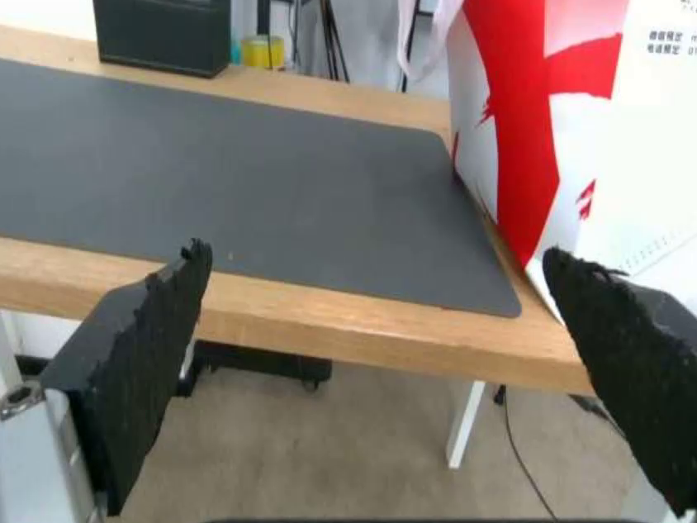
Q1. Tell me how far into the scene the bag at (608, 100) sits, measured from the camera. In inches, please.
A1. 10.1 in

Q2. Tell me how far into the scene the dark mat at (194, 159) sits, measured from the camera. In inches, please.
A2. 18.0 in

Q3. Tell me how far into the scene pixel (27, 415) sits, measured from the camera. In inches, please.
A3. 2.6 in

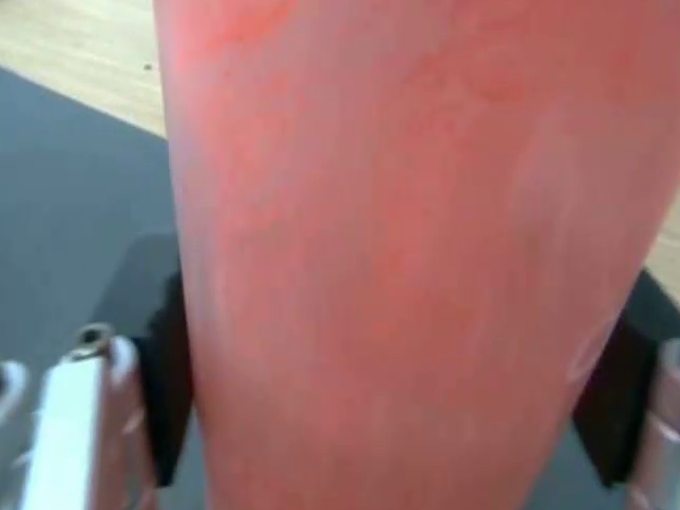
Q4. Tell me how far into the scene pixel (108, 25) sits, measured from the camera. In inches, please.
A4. 19.5 in

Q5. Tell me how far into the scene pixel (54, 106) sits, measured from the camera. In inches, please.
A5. 15.3 in

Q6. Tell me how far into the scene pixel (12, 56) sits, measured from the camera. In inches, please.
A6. 17.4 in

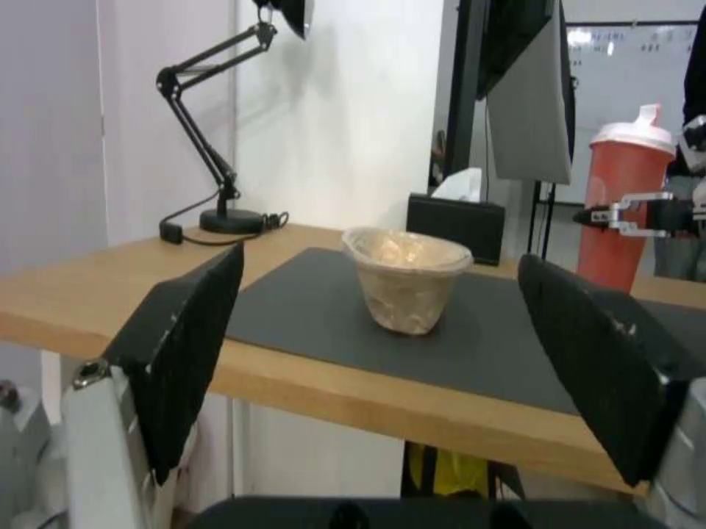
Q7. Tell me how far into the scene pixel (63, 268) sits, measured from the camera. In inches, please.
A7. 19.8 in

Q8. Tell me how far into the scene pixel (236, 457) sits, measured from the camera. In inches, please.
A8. 43.8 in

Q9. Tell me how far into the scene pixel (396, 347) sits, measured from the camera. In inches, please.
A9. 14.9 in

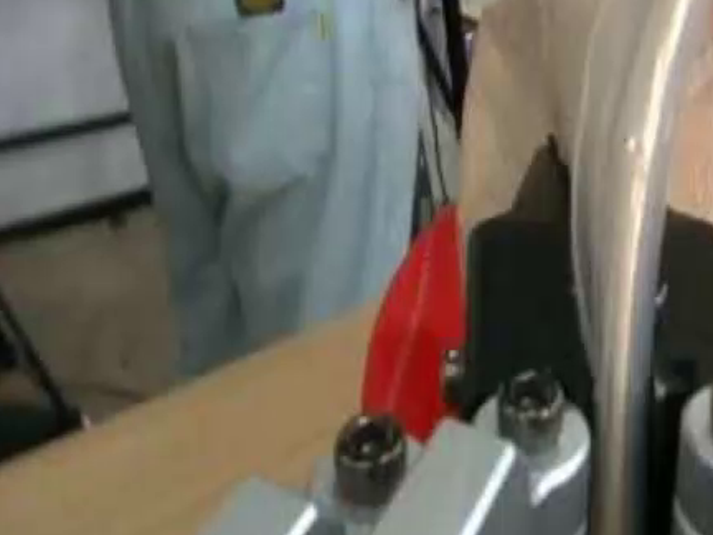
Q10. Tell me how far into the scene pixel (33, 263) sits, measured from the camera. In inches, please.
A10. 106.8 in

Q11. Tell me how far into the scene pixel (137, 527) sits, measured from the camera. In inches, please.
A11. 19.1 in

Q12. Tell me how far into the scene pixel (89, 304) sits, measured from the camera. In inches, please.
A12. 98.9 in

